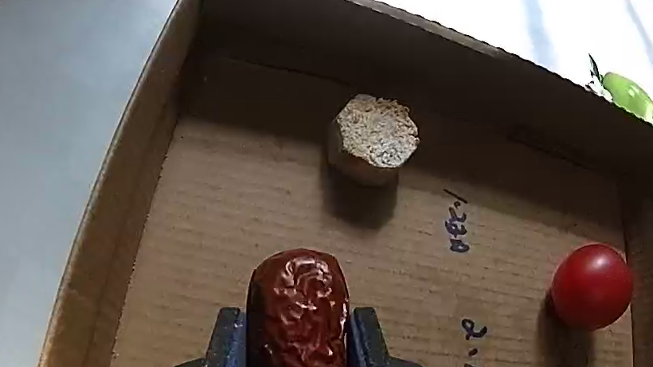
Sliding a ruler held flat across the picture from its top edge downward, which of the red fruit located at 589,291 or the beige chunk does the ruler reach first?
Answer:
the beige chunk
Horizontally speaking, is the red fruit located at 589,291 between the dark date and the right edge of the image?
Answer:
yes
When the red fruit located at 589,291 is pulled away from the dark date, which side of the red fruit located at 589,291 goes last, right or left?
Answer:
left
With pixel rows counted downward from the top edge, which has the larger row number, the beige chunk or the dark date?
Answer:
the dark date
